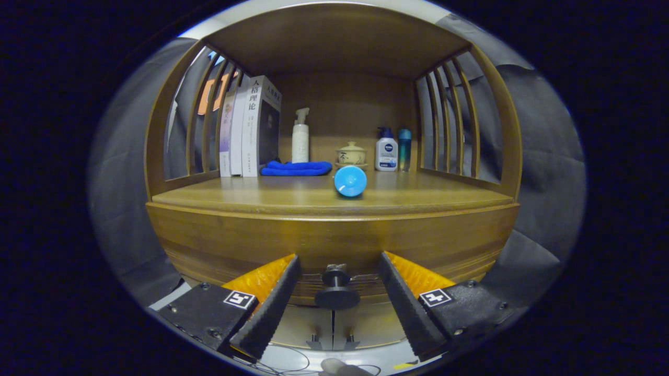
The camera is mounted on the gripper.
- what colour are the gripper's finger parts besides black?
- they're orange-yellow.
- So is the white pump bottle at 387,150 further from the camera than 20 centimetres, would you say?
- Yep.
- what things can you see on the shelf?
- there are some books, a white pump bottle, a blue cloth, a small lidded pot, a couple of other bottles and a round blue object.
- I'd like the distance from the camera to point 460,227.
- 13.4 centimetres.
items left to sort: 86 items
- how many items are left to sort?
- there are 86 items left to sort.
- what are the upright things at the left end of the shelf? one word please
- books
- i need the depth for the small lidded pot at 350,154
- 39.1 centimetres.
